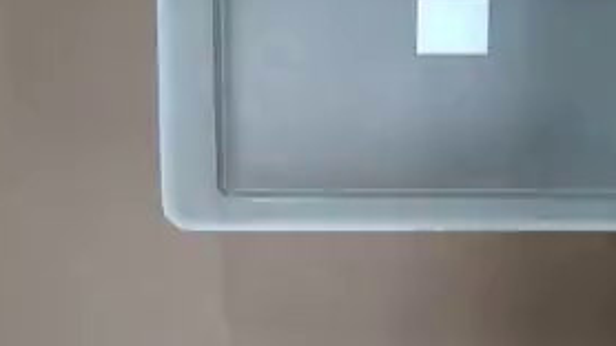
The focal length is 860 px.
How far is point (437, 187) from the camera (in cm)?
57.0
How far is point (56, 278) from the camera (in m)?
0.579
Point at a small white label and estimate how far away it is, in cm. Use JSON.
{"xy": [450, 21], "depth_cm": 55.4}
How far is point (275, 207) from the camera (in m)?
0.539
